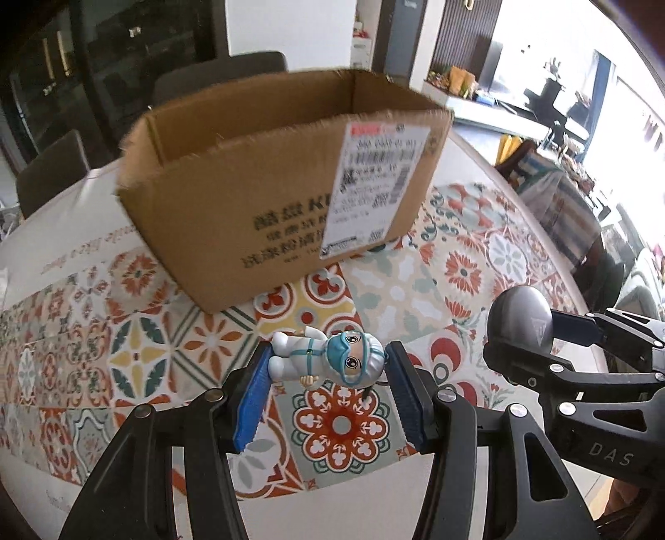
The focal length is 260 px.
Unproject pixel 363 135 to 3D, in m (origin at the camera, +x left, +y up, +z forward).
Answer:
(-0.020, 0.089, 0.135)

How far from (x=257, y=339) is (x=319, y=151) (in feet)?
0.532

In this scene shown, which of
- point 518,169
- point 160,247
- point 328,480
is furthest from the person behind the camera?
point 518,169

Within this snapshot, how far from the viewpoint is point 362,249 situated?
25.3 centimetres

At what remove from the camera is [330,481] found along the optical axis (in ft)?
0.531

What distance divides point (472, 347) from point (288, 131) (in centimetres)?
24.4

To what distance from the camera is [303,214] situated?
17.1cm

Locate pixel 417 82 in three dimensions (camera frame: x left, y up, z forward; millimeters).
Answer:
(-871, 1983, 1844)

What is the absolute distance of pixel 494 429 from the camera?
0.197 ft

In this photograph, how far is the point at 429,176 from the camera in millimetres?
201

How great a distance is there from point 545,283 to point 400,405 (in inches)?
13.31

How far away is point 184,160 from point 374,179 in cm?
12.8

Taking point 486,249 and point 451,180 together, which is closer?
point 486,249

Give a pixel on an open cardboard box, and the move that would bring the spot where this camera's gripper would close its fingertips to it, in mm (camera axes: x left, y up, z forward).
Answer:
(266,199), offset (38, 84, 13)

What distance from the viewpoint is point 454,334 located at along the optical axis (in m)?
0.230

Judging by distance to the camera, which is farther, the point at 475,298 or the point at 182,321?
the point at 475,298

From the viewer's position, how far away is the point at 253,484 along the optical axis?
0.509 feet

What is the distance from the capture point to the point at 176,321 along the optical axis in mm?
217
